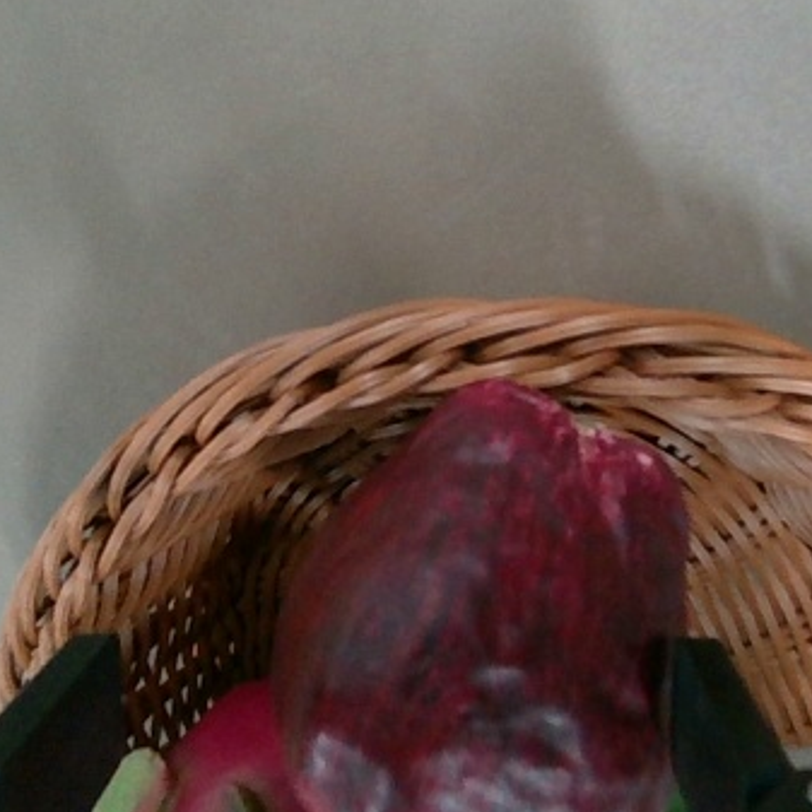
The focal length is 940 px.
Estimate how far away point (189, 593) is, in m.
0.220
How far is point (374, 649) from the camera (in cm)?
14.5
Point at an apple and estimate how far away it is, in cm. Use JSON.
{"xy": [483, 678], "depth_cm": 14.0}
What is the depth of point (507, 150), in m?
0.216
